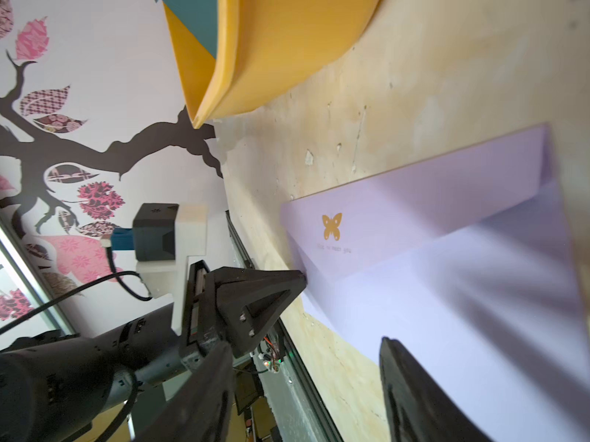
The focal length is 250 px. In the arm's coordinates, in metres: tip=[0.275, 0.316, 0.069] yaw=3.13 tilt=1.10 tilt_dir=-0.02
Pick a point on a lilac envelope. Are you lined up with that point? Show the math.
Lilac envelope: pixel (445, 269)
Where the gripper would land if lowered vertically: (414, 302)
Gap right in the image ~ 0.010 m
Gap up in the image ~ 0.025 m
Image right, in the arm's axes = (cos(yaw), sin(yaw)) = (cos(3.13), sin(3.13)) = (-1.000, 0.012)
Image up, in the arm's axes = (-sin(yaw), cos(yaw)) = (-0.012, -1.000)
Move = gap right * image right + gap up * image up = 0.010 * (-1.000, 0.012) + 0.025 * (-0.012, -1.000) = (-0.010, -0.025) m
New position = tip + move = (0.275, 0.316) + (-0.010, -0.025) = (0.265, 0.291) m
Length of the move = sqrt((-0.010)**2 + (-0.025)**2) = 0.027 m
Lined up (within 0.02 m)? 0.027 >= 0.02, so no
